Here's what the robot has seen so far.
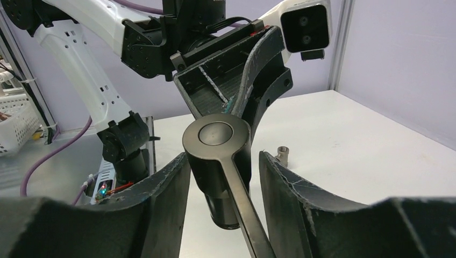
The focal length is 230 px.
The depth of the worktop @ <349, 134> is 0.637 m.
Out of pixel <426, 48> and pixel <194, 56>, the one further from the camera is pixel <426, 48>.
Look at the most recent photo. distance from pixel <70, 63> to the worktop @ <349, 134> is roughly 0.665 m
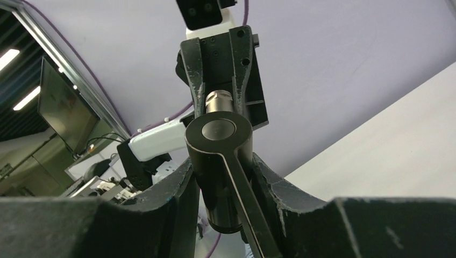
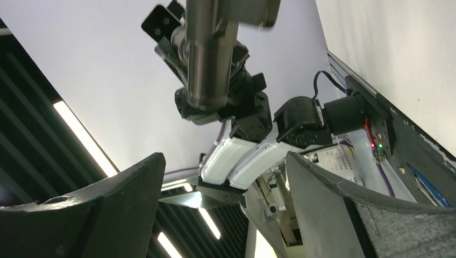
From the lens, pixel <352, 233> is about 0.071 m away.
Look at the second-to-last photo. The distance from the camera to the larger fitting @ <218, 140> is 0.094 m.
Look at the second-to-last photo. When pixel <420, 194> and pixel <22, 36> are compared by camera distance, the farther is pixel <22, 36>.
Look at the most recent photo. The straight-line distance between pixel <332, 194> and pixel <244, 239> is 5.018 m.
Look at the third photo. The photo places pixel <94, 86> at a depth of 0.827 m.
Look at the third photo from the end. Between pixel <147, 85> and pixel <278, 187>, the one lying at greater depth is pixel <147, 85>.
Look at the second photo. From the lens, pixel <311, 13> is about 0.673 m away.
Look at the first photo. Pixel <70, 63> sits 0.394 m from the camera.
